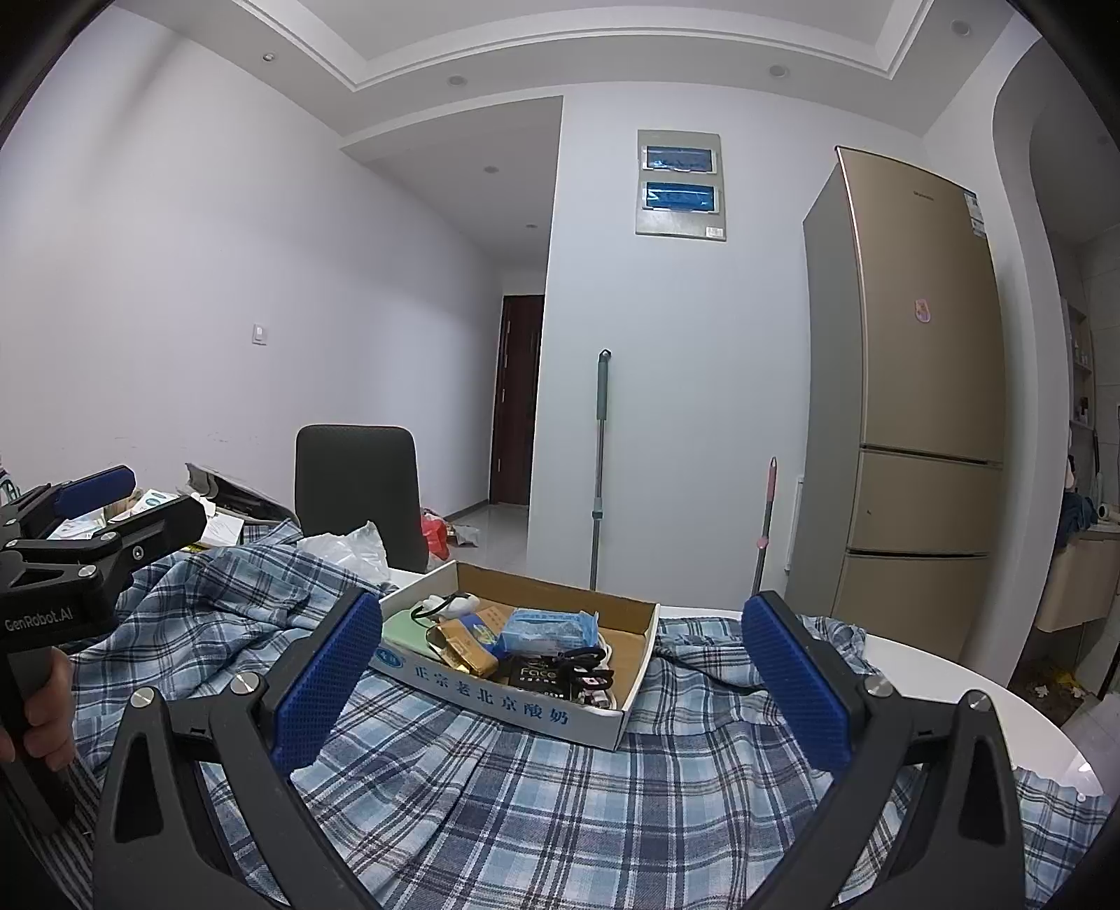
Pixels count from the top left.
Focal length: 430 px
**For the part of the fridge at pixel (900,507) to be kept by the crop, which half of the frame should be trimmed off, right or left?**
left

**Would nudging the camera leftward bring the fridge at pixel (900,507) closer to the middle of the view?**
no

**Would pulling the plastic bag at pixel (359,551) to the right bring it closer to the centre of the photo?**
yes

